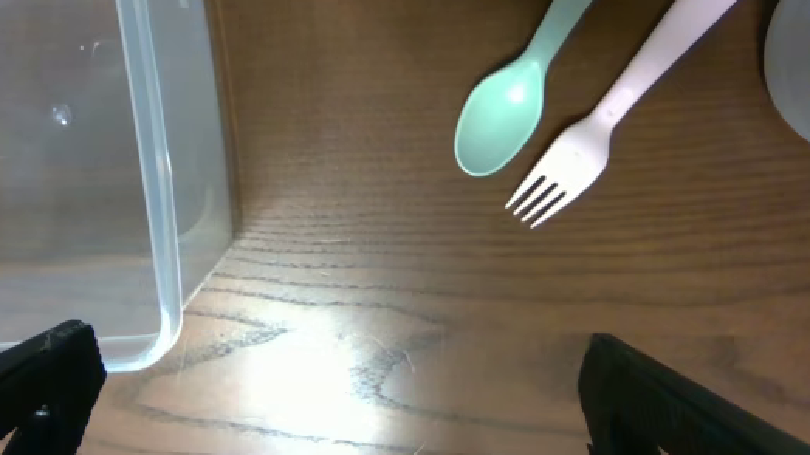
Q1. In the left-right direction, how far is the container near <36, 200> from the fingers?
A1. 16.2 cm to the left

Q2. Give the distance from the end effector fingertips to the pale fork.
A2. 17.8 cm

Q3. what's the in-plane offset to the spoon from the tool tip's line
A3. 7.6 cm to the right; 0.6 cm up

Q4. how far is the spoon in front of gripper along the direction its pointing
A4. 15.2 cm

Q5. How far off is the container near <36, 200> from whoever took this picture?
A5. 27.1 cm

